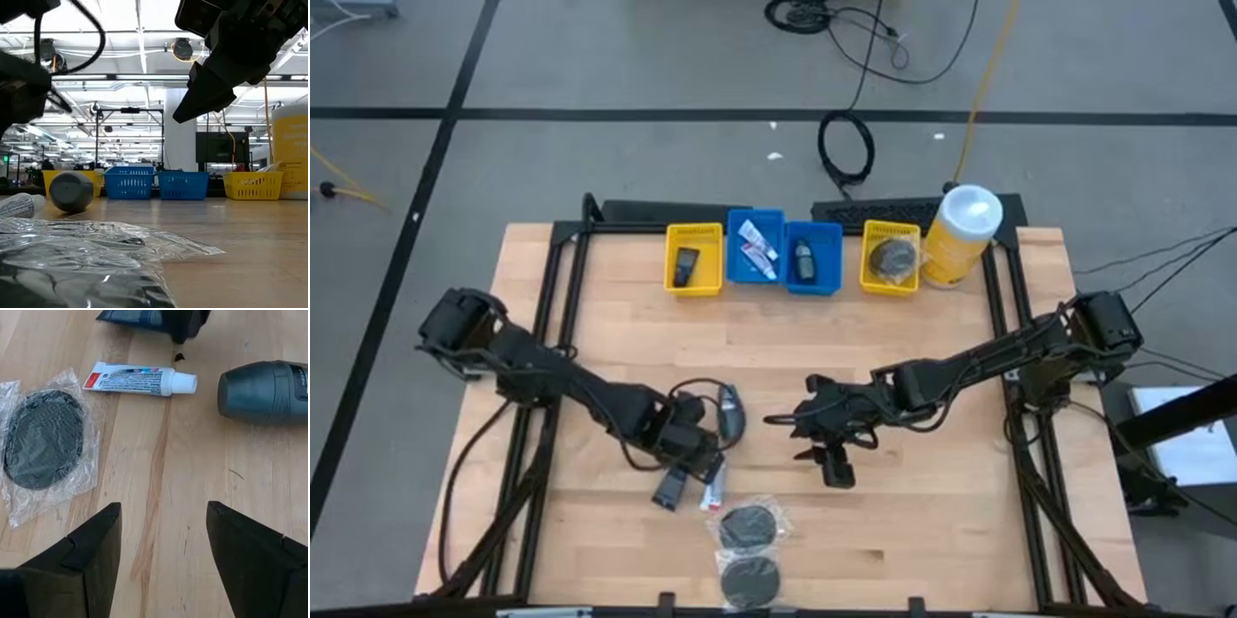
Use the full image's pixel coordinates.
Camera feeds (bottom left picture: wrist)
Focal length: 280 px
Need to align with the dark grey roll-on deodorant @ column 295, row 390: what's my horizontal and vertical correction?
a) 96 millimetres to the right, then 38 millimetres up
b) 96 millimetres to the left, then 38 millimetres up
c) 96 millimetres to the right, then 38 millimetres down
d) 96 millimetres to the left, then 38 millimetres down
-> a) 96 millimetres to the right, then 38 millimetres up
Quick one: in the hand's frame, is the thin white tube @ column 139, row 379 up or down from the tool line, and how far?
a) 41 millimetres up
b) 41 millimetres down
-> a) 41 millimetres up
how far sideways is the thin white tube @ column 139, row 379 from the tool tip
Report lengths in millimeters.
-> 10 millimetres to the left.
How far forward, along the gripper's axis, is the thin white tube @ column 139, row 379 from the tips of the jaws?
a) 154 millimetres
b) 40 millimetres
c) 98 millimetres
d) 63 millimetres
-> a) 154 millimetres
